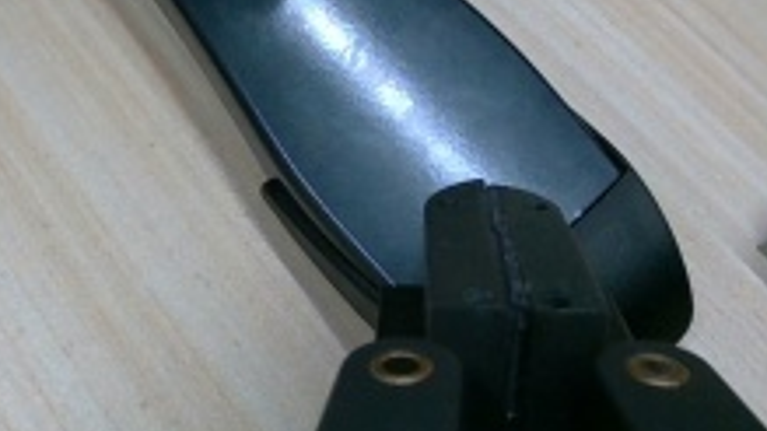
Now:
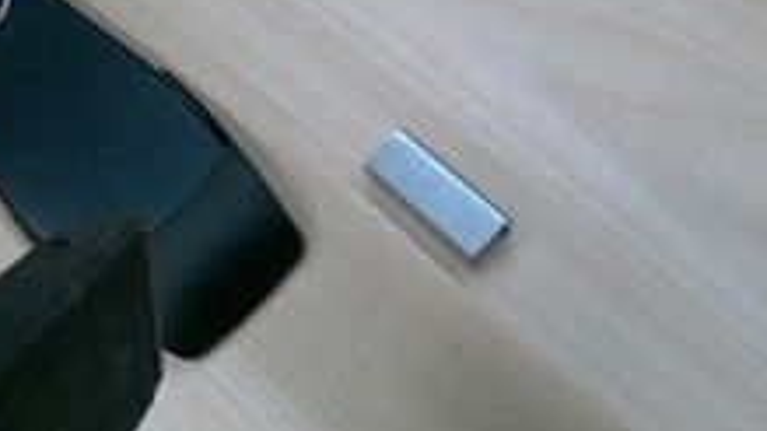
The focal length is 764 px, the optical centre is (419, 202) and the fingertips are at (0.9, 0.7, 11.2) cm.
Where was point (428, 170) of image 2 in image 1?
out of view
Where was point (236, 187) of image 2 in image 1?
[636, 220]
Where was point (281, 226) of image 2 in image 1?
[680, 284]
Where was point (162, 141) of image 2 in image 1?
[532, 137]
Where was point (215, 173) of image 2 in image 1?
[607, 196]
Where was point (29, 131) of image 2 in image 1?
[333, 82]
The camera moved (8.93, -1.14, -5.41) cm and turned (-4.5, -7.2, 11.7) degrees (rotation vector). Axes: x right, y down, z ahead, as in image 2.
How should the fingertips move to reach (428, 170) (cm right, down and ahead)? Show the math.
Match in image 1: out of view, so can't triangulate
Depth ≈ 17.2 cm
Right of the camera = (x - centre x) × depth / focal length = (428 - 419) × 17.2 / 764 = 0.2 cm
Down from the camera = (y - centre y) × depth / focal length = (170 - 202) × 17.2 / 764 = -0.7 cm
Offset = (right, down, depth) - fingertips = (0.2, -0.7, 17.2) - (0.9, 0.7, 11.2) = (-0.7, -1.4, 6.0) cm
Between the fingers? no
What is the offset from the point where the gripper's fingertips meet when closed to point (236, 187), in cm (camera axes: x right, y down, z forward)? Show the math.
Match in image 1: (636, 220)
Lens distortion: small
Corrected for the turn = (636, 220) rotated by (4.5, 7.2, -11.7) degrees = (737, 103)
Parallax in x = 737 - 236 = 501 px
Pixels from centre = 737 - 419 = 318 px
Depth = (focal length × move right - pixels from centre × move ahead) / parallax = (764 × 8.93 - 318 × (-5.41)) / 501 = (6822.52 - (-1720.38)) / 501 = 8542.9 / 501 = 17.1 cm
Right of the camera = (x - centre x) × depth / focal length = (236 - 419) × 17.1 / 764 = -4.1 cm
Down from the camera = (y - centre y) × depth / focal length = (187 - 202) × 17.1 / 764 = -0.3 cm
Offset = (right, down, depth) - fingertips = (-4.1, -0.3, 17.1) - (0.9, 0.7, 11.2) = (-5.0, -1.0, 5.9) cm
Between the fingers? no
